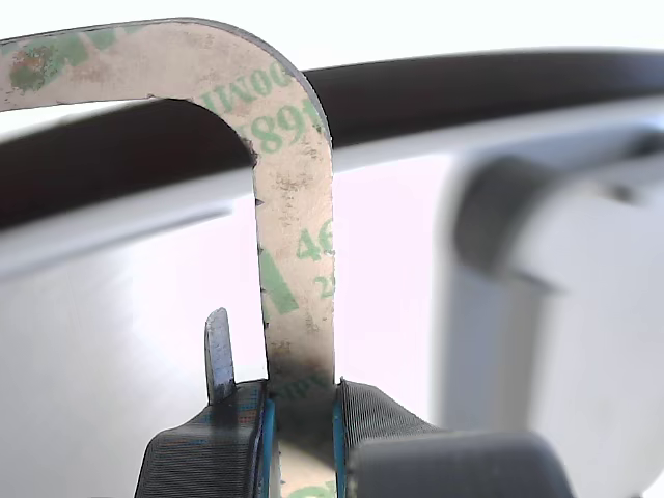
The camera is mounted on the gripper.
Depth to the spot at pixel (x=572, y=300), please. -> Approx. 12.1 in
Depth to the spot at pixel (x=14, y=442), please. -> Approx. 9.7 in
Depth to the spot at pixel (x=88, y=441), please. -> Approx. 10.3 in
